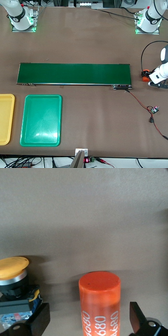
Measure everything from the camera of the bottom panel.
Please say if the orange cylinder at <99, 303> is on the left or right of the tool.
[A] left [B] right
[B] right
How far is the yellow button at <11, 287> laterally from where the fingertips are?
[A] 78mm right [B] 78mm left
[B] 78mm left
